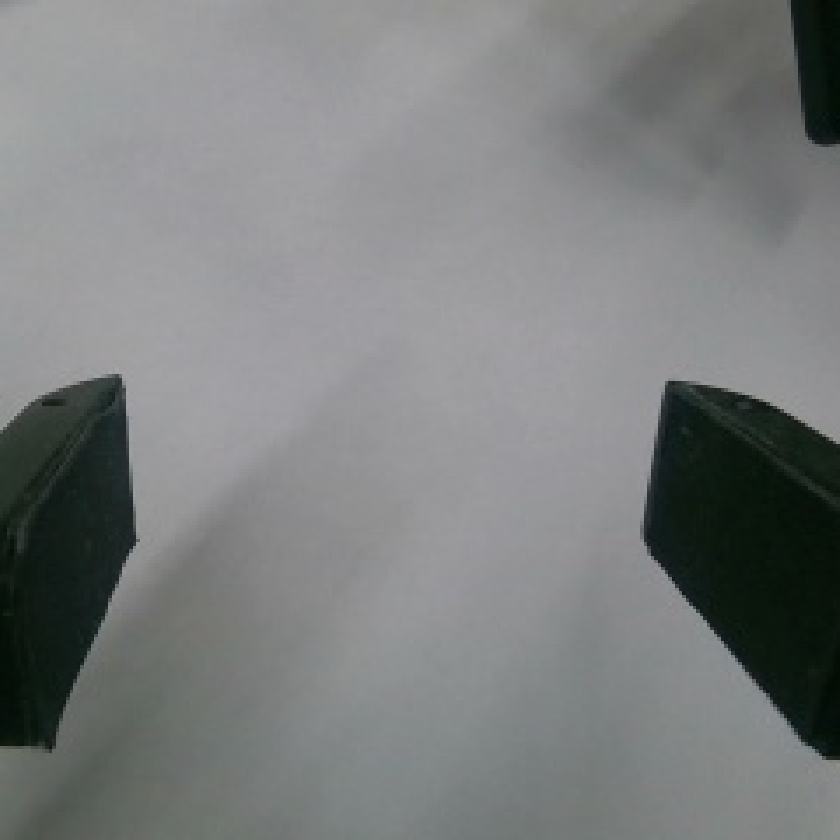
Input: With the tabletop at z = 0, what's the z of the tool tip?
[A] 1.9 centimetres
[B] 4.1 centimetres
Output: B
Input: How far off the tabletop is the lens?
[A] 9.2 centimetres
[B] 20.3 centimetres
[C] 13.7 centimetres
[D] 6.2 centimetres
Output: C
